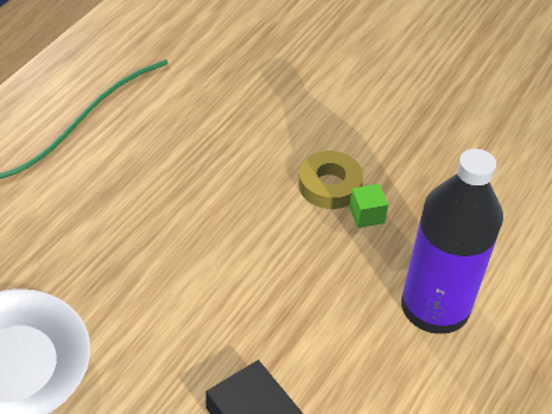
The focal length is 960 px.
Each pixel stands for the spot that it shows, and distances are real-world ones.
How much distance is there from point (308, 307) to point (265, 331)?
2.05 inches

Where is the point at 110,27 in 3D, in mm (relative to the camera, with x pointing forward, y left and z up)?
(1224, 211, 230)

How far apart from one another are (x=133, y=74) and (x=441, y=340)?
496 mm

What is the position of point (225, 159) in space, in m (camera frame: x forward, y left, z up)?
(1.079, 0.057, 0.053)

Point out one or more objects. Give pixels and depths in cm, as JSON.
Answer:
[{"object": "plate", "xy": [7, 358], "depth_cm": 89.3}, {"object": "cube", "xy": [368, 205], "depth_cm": 100.1}]

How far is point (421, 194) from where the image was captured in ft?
3.462

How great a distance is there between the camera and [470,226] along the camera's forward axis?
822mm

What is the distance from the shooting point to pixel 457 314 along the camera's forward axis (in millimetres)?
914

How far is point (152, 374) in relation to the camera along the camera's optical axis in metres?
0.893

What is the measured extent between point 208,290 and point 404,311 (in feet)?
0.645

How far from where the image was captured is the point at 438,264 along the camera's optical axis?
0.860 meters

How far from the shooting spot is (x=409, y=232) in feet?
3.344

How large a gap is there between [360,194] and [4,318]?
384 mm

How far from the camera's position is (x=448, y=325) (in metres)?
0.926

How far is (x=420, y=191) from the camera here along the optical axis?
105.8 centimetres
